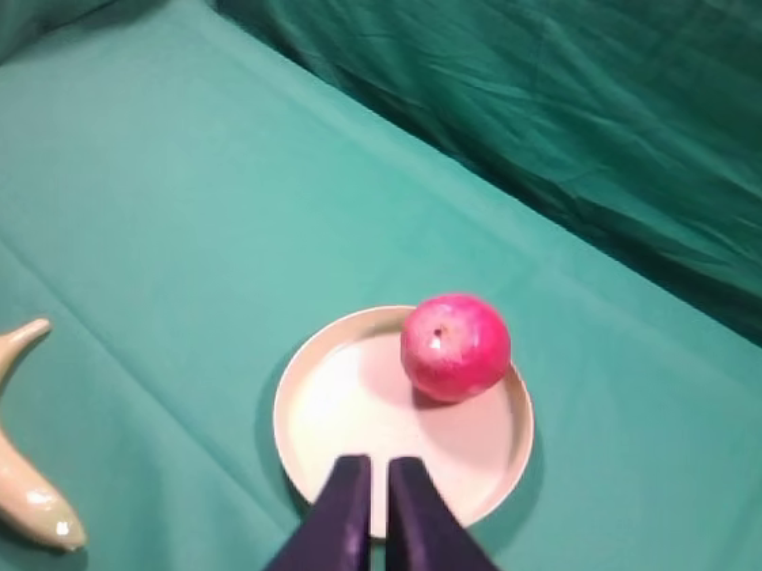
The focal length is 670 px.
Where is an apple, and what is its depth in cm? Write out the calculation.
Position in the image: (457, 348)
Opposite edges: (404, 364), (507, 330)
Size in the image = sqrt((507 - 404)^2 + (364 - 330)^2) = 108 px
Real size ≈ 7.2 cm
Distance = focal length * real size / size in the image = 670 * 7.2 / 108 = 44.7 cm
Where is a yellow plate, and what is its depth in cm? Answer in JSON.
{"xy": [333, 408], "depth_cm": 47.2}
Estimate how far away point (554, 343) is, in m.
0.51
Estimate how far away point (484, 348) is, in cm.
42.7
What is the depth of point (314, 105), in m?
0.67
